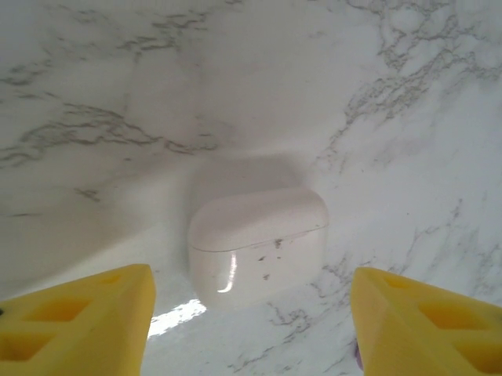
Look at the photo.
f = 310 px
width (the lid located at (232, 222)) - 19 mm
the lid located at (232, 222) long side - 55 mm
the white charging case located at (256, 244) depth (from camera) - 108 mm
